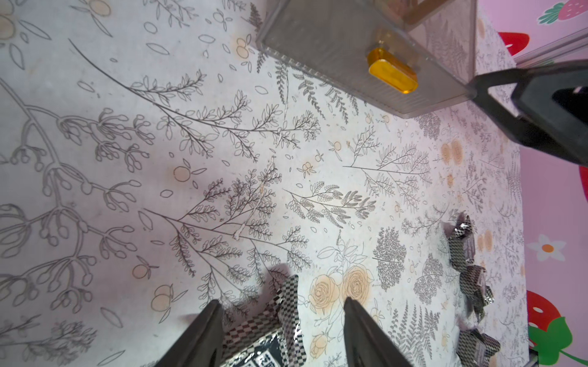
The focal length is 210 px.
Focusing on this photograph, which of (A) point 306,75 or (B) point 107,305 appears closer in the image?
(B) point 107,305

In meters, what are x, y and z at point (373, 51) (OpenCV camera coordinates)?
(0.059, -0.088, 0.139)

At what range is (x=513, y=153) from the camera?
0.477 metres

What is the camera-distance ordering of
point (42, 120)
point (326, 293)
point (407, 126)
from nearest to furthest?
1. point (42, 120)
2. point (326, 293)
3. point (407, 126)

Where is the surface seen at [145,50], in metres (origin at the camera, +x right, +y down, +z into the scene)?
(-0.079, -0.074, 0.116)

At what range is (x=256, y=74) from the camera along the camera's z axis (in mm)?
152

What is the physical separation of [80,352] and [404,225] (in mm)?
273

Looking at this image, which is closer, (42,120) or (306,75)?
(42,120)

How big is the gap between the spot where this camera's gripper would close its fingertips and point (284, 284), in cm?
4.8

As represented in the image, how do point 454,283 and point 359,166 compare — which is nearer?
point 359,166

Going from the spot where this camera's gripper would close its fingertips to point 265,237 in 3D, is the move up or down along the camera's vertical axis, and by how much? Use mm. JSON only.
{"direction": "up", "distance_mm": 19}

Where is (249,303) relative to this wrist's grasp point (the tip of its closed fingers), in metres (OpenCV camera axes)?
(-0.025, 0.021, 0.043)

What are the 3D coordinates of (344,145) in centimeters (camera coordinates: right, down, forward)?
(5.4, -3.9, 19.3)

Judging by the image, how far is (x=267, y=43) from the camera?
0.145m

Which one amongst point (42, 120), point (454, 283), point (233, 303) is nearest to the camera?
point (42, 120)

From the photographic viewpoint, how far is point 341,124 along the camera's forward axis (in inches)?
7.61

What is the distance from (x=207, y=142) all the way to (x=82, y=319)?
103 millimetres

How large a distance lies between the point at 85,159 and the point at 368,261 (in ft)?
0.726

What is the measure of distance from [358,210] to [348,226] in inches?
0.77

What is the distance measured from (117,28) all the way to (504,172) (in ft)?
2.118

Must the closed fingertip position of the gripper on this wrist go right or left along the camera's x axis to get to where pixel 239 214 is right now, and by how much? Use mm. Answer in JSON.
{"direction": "left", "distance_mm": 32}

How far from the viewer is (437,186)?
282 mm

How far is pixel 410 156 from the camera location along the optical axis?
25.2cm

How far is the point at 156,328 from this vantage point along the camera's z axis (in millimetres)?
111

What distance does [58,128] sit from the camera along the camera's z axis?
97 millimetres

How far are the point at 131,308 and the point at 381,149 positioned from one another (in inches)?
9.38

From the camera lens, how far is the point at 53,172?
9.5 cm
